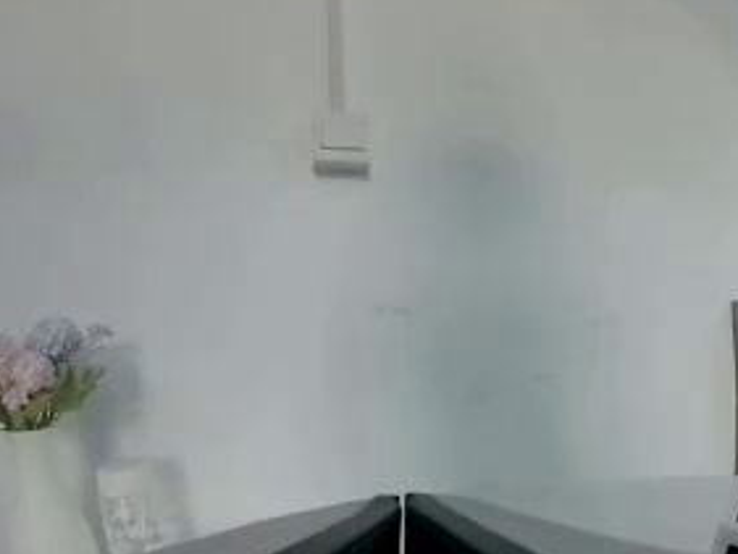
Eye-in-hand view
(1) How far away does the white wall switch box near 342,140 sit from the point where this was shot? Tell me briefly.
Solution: Estimated at 57 centimeters.
